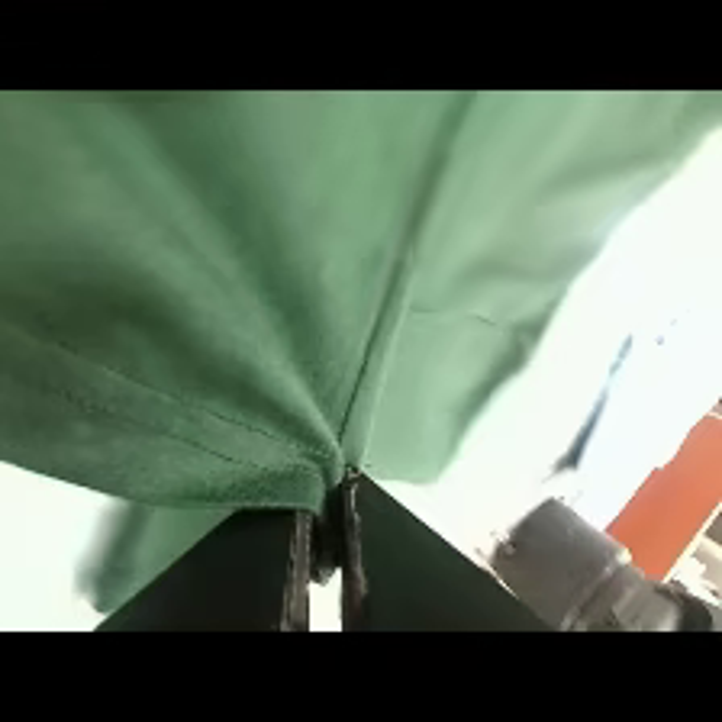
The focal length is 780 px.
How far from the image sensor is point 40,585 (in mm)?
218

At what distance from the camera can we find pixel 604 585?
21.62 inches

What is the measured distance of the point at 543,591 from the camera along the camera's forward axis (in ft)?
1.82

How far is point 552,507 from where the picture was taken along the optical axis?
1.991 feet

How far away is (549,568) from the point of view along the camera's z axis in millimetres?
564

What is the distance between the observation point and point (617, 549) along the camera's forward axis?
1.875 ft

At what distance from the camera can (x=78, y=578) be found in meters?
0.23
